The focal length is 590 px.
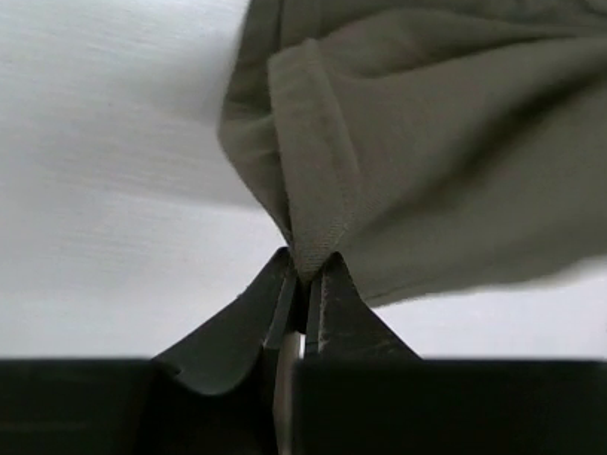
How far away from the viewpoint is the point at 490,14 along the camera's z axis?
276 mm

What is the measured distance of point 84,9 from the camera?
0.241m

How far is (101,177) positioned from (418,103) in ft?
0.504

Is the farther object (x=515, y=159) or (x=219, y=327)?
(x=515, y=159)

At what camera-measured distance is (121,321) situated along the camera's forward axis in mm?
331

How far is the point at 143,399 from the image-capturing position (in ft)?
0.118

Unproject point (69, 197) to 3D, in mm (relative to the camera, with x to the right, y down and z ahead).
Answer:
(-112, -15, 283)

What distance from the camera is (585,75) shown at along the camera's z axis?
0.289m

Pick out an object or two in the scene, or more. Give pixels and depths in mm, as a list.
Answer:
- leg (313, 225): 152 mm

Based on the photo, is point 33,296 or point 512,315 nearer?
point 33,296

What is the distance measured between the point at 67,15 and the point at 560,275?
35.5cm

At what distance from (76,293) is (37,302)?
0.019m

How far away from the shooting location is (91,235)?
0.297 metres

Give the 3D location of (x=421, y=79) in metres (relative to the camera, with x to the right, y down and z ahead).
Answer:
(0.055, -0.069, 0.266)

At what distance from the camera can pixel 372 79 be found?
262mm

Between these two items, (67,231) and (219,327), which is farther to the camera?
(67,231)

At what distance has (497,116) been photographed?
11.01 inches

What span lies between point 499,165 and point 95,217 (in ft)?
0.668
